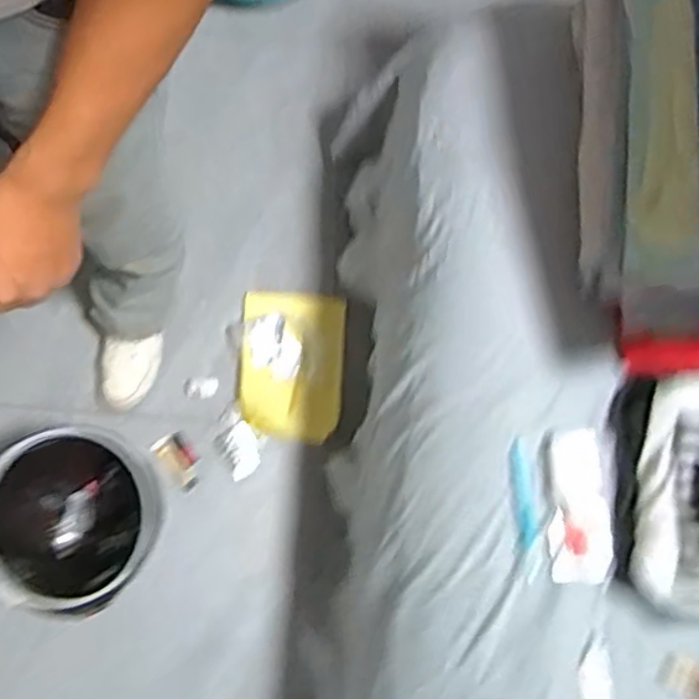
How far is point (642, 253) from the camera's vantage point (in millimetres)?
709

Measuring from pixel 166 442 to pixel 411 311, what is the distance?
553mm

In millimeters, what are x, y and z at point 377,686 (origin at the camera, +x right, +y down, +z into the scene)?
(33, 417, 871)

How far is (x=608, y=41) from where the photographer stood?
34.42 inches

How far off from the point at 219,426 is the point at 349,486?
275mm

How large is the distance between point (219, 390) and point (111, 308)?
0.259 m

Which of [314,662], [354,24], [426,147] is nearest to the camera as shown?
[426,147]

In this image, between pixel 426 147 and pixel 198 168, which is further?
pixel 198 168

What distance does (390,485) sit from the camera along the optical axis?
91.5 cm

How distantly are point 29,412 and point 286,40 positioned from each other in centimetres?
95.1

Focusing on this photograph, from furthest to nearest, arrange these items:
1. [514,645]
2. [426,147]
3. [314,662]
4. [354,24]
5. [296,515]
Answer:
[354,24] → [296,515] → [314,662] → [426,147] → [514,645]

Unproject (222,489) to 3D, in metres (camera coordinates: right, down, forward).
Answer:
(-0.233, 0.254, 1.248)

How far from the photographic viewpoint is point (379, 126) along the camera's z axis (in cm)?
120.8

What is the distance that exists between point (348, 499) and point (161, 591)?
388mm

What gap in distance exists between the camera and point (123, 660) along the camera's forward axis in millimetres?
1239

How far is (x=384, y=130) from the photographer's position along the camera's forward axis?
118.7 cm

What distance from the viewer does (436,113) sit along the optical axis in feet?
3.203

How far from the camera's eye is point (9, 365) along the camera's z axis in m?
1.229

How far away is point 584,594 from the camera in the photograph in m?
0.814

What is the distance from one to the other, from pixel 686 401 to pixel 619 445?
0.278ft

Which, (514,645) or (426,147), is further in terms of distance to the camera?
(426,147)

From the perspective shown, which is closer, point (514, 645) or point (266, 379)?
point (514, 645)

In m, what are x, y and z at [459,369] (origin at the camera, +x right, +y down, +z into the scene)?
(0.133, 0.025, 0.889)
